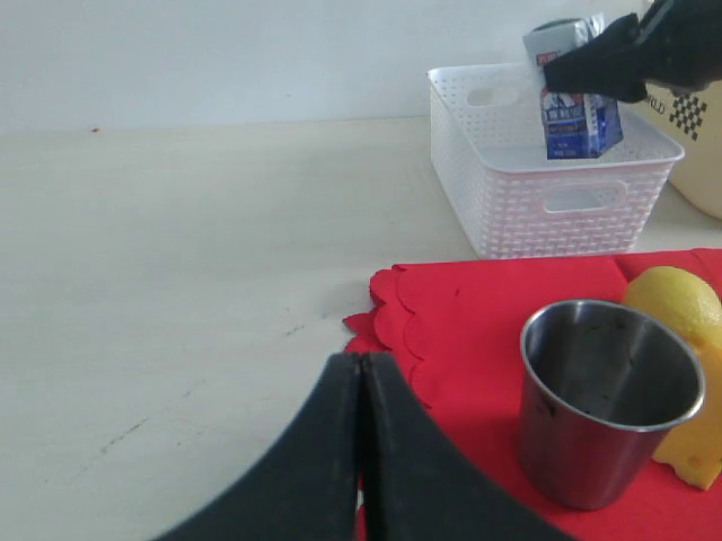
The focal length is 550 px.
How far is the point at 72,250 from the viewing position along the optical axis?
46.4 centimetres

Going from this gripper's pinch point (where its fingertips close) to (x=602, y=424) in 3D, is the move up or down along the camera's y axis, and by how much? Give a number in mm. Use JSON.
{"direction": "down", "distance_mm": 40}

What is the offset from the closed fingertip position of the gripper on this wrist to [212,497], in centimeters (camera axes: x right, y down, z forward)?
(-7.7, 9.8, 16.9)

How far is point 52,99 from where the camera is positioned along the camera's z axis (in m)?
0.630

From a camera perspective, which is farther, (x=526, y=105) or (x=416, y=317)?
(x=526, y=105)

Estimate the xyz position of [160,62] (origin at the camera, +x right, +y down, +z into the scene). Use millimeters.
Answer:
(-217, -201, 614)

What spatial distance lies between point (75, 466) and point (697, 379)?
314 millimetres

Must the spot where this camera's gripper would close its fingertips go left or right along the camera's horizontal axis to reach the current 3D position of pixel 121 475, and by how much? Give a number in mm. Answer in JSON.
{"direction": "left", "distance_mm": 129}

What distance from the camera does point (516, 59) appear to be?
25.30 inches

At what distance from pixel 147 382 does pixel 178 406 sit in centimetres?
3.1

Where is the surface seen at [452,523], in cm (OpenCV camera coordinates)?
(1.0, 3.0, 6.1)

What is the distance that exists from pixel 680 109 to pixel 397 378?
0.501 meters

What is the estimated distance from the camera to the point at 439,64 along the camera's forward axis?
0.639m

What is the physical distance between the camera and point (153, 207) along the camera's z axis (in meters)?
0.517

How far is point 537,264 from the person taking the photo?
414mm

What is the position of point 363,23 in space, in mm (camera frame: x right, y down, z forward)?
(5, -241, 605)

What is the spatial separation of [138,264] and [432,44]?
1.296ft

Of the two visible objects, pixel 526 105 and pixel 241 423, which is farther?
pixel 526 105

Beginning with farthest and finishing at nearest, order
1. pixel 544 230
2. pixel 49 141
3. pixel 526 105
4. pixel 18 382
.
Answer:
1. pixel 49 141
2. pixel 526 105
3. pixel 544 230
4. pixel 18 382

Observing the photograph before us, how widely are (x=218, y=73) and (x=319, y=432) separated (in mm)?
604

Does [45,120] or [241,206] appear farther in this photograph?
[45,120]

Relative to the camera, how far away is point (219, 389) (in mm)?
344

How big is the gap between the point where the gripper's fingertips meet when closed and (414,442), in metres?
0.039

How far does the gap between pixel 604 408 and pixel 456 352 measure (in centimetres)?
9.3

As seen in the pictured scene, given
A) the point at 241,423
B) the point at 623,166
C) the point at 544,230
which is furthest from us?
the point at 544,230

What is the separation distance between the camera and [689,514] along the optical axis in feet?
0.898

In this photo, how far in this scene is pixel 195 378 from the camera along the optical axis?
352mm
